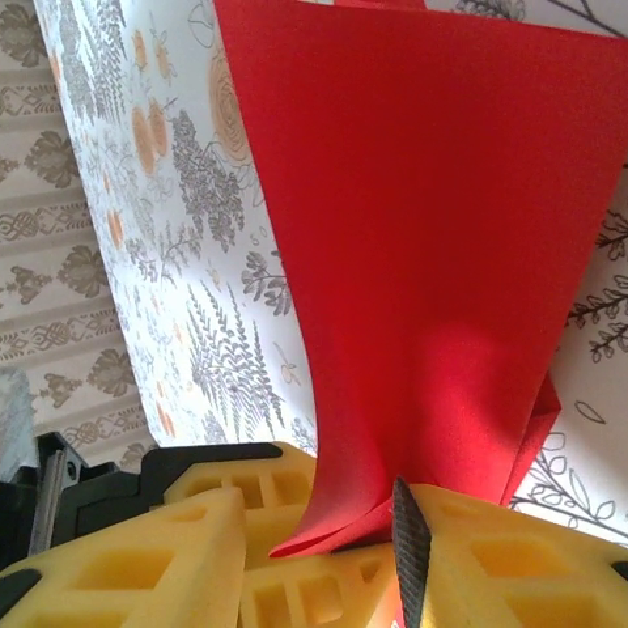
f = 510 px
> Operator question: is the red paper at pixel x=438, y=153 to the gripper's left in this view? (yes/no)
No
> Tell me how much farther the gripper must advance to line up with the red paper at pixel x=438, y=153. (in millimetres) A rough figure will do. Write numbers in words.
Twelve millimetres
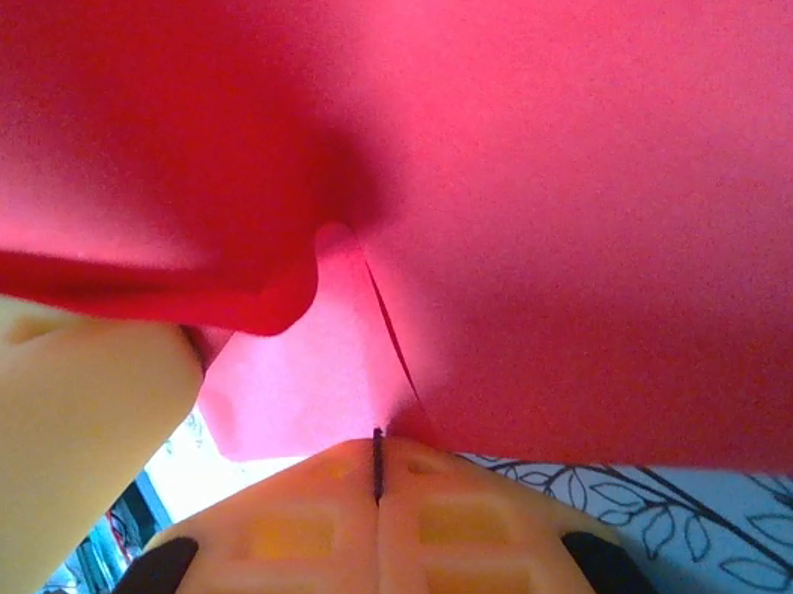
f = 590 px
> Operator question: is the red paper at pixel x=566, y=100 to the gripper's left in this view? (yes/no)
No
